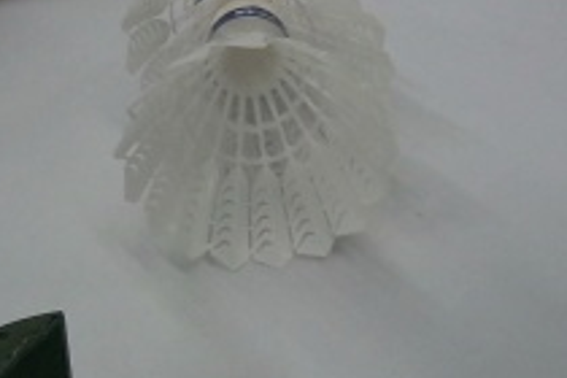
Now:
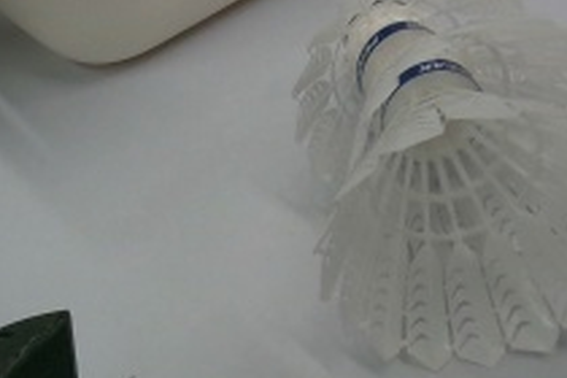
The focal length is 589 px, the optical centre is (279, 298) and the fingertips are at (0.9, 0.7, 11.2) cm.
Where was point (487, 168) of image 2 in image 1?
[291, 105]
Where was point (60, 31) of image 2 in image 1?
out of view
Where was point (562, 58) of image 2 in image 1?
[346, 12]
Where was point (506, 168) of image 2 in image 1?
[303, 104]
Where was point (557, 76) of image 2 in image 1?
[346, 29]
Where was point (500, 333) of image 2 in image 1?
[290, 241]
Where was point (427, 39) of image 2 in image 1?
out of view
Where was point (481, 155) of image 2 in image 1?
[287, 93]
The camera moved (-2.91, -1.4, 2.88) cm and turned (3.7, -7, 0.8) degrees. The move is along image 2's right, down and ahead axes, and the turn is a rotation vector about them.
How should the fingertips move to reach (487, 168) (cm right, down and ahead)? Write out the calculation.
Match in image 1: (291, 105)
Lens distortion: small
Corrected for the turn = (291, 105) rotated by (-3.7, 7, -0.8) degrees = (360, 144)
Disparity in x = 360 - 487 = -127 px
Pixels from centre = 360 - 279 = 81 px
Depth = (focal length · move right - pixels from centre · move ahead) / disparity = (589 · (-2.91) - 81 · 2.88) / (-127) = (-1713.99 - 233.28) / (-127) = -1947.27 / (-127) = 15.3 cm
Right of the camera = (x - centre x) · depth / focal length = (487 - 279) · 15.3 / 589 = 5.4 cm
Down from the camera = (y - centre y) · depth / focal length = (168 - 298) · 15.3 / 589 = -3.4 cm
From the fingertips = (right, down, depth) - fingertips = (5.4, -3.4, 15.3) - (0.9, 0.7, 11.2) = (4.5, -4.1, 4.1) cm
Would the fingertips close on that exact spot? no
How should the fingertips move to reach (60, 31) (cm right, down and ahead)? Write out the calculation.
Match in image 1: out of view, so can't triangulate
Depth ≈ 21.7 cm
Right of the camera ≈ -8.1 cm
Down from the camera ≈ -10.0 cm
From the fingertips = (right, down, depth) - fingertips = (-8.1, -10.0, 21.7) - (0.9, 0.7, 11.2) = (-9.0, -10.7, 10.5) cm
Would the fingertips close on that exact spot? no
